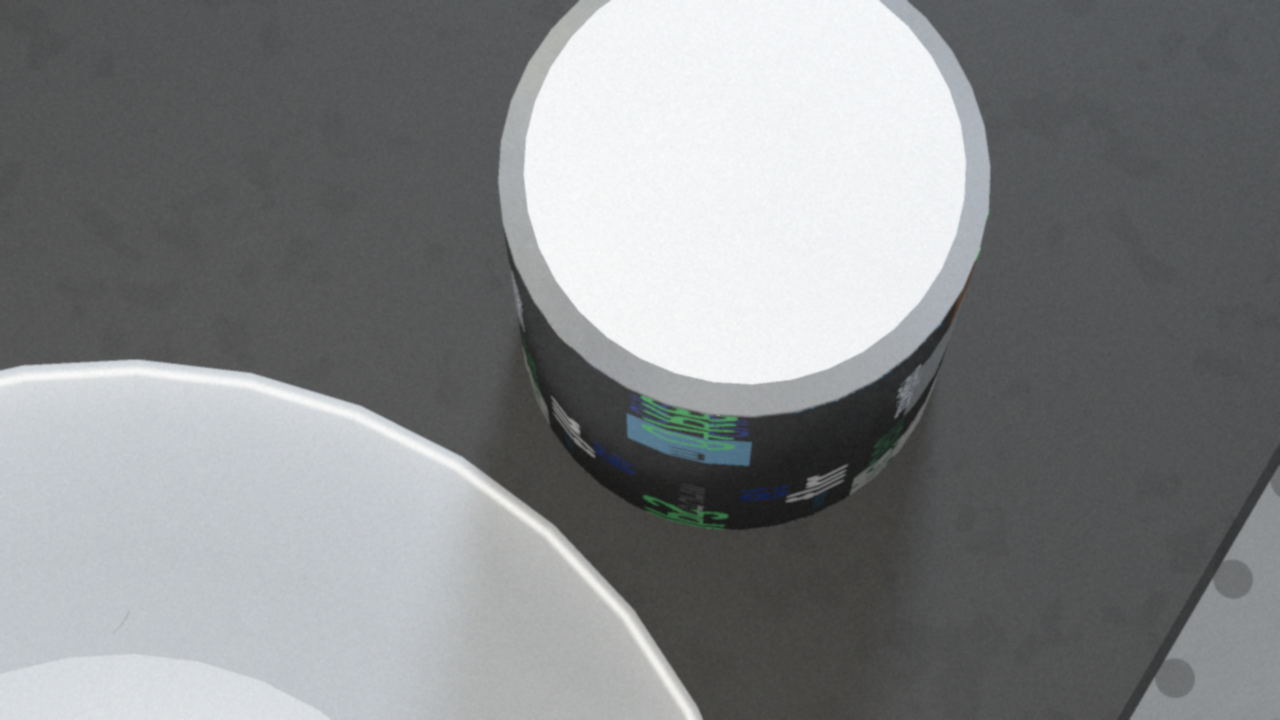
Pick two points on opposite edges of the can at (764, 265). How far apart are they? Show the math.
Actual size ≈ 6.9 cm
Endpoints: (509, 265), (974, 265)
Size in the image = 974 − 509 = 465 px
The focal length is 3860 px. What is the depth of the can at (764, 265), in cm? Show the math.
Depth = focal length × actual size / size in the image = 3860 × 6.9 / 465 = 57.3 cm
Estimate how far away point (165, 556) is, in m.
0.67
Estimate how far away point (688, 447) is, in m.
0.60
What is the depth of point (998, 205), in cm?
68.8
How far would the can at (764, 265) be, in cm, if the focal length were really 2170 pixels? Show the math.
Depth = focal length × actual size / size in the image = 2170 × 6.9 / 465 = 32.2 cm
